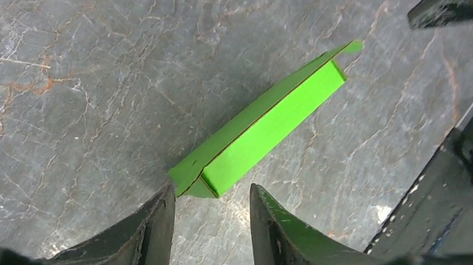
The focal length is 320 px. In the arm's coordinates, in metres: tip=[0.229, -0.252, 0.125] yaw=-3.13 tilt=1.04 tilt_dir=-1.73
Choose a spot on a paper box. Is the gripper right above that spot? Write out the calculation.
Paper box: at (265, 130)
Where the gripper would land: (173, 196)
Error right in the picture ≈ 0.042 m
Error up in the picture ≈ 0.039 m
Picture right, in the arm's axes = (cos(yaw), sin(yaw)) = (cos(-3.13), sin(-3.13)) = (-1.000, -0.012)
Picture up, in the arm's axes = (-sin(yaw), cos(yaw)) = (0.012, -1.000)
Move = error right × picture right + error up × picture up = 0.042 × (-1.000, -0.012) + 0.039 × (0.012, -1.000) = (-0.042, -0.040) m
New position = tip + move = (0.229, -0.252) + (-0.042, -0.040) = (0.187, -0.292) m
Length of the move = √((-0.042)² + (-0.040)²) = 0.058 m
Lined up (within 0.02 m)? 0.058 ≥ 0.02, so no
